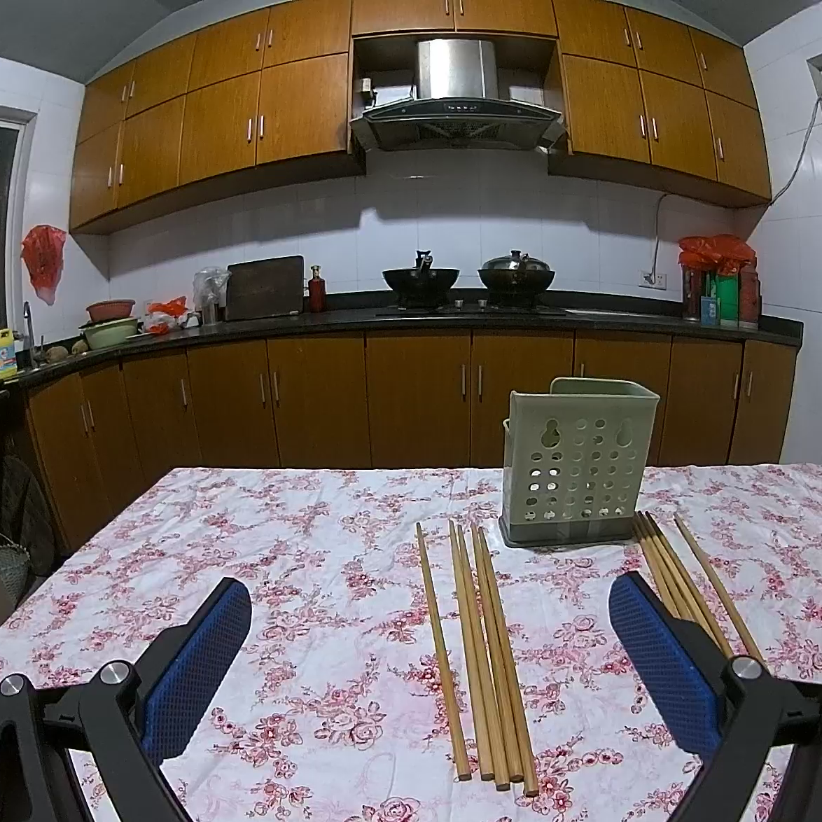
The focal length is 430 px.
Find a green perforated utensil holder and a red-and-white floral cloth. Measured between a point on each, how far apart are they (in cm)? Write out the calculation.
Green perforated utensil holder: at (577, 444), depth ≈ 35.6 cm
Red-and-white floral cloth: at (317, 772), depth ≈ 17.9 cm
Offset in the image plane ≈ 25.8 cm
Depth offset = 35.6 − 17.9 = 17.7 cm
Straight-line distance = √(offset in the image plane² + depth offset²) = √(25.8² + 17.7²) = 31.3 cm
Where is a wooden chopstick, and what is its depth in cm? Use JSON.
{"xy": [484, 561], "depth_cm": 36.5}
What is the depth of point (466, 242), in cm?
190.2
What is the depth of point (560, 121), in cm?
136.1
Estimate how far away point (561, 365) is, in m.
1.532
